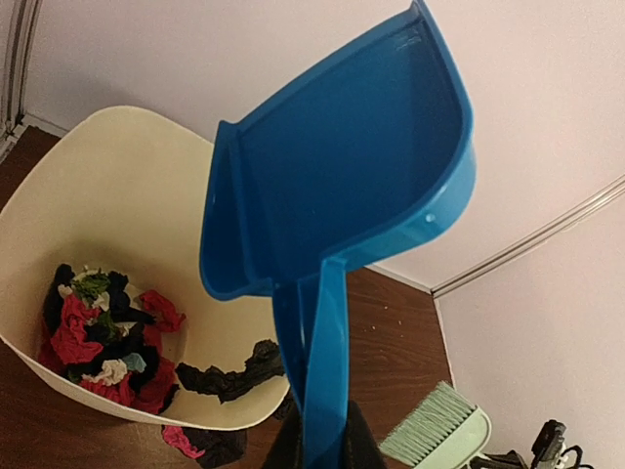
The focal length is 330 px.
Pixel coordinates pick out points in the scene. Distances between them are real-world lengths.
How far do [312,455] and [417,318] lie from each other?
858mm

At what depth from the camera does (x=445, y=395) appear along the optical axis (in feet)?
1.101

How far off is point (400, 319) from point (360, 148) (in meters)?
0.756

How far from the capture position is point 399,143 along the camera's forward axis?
10.2 centimetres

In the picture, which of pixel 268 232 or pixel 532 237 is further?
pixel 532 237

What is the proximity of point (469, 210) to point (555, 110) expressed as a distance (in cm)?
31.0

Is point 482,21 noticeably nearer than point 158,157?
No

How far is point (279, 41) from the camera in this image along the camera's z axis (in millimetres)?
388

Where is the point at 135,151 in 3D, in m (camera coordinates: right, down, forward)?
(-0.160, -0.079, 0.245)

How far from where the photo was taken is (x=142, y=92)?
16.16 inches

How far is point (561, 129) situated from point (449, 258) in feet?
1.536

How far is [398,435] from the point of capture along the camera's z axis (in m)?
0.345

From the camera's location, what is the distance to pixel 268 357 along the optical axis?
0.726ft

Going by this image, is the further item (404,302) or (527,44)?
(404,302)

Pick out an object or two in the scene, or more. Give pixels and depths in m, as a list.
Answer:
- bin (127,166): 0.252 m
- pan (342,176): 0.117 m

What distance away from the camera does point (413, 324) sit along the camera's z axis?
2.745 ft

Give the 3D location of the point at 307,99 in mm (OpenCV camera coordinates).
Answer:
(-6, -67, 142)

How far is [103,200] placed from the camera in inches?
10.53
